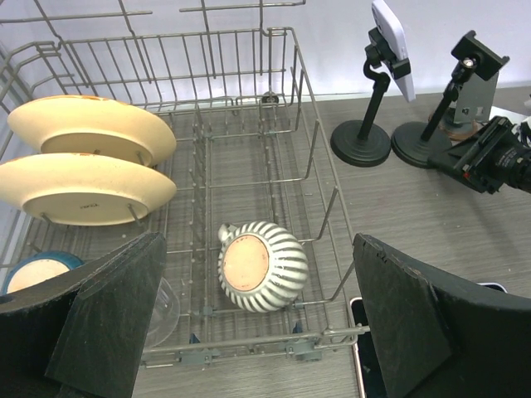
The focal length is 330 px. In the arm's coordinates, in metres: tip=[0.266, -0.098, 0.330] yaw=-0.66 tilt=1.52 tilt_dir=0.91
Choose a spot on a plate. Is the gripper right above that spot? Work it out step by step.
Plate: pixel (60, 123)
Going straight down, the gripper lands at: (256, 367)
Offset right in the picture ≈ -0.226 m
Offset up in the picture ≈ 0.215 m
Picture right, in the arm's axes = (cos(yaw), sin(yaw)) = (cos(-0.66), sin(-0.66)) = (0.790, -0.613)
Picture up, in the arm's axes = (-sin(yaw), cos(yaw)) = (0.613, 0.790)
Move = offset right × picture right + offset up × picture up = -0.226 × (0.790, -0.613) + 0.215 × (0.613, 0.790) = (-0.047, 0.308) m
Goal = tip + move = (0.266, -0.098) + (-0.047, 0.308) = (0.219, 0.210) m
Length of the move = √((-0.047)² + 0.308²) = 0.312 m
Lined up (within 0.02 m)? 0.312 ≥ 0.02, so no
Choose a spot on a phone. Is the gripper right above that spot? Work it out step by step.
Phone: pixel (390, 26)
Going straight down, the gripper lands at: (256, 367)
Offset right in the picture ≈ 0.156 m
Offset up in the picture ≈ 0.325 m
Picture right, in the arm's axes = (cos(yaw), sin(yaw)) = (cos(-0.66), sin(-0.66)) = (0.790, -0.613)
Picture up, in the arm's axes = (-sin(yaw), cos(yaw)) = (0.613, 0.790)
Move = offset right × picture right + offset up × picture up = 0.156 × (0.790, -0.613) + 0.325 × (0.613, 0.790) = (0.322, 0.161) m
Goal = tip + move = (0.266, -0.098) + (0.322, 0.161) = (0.588, 0.063) m
Length of the move = √(0.322² + 0.161²) = 0.360 m
Lined up (within 0.02 m)? 0.360 ≥ 0.02, so no
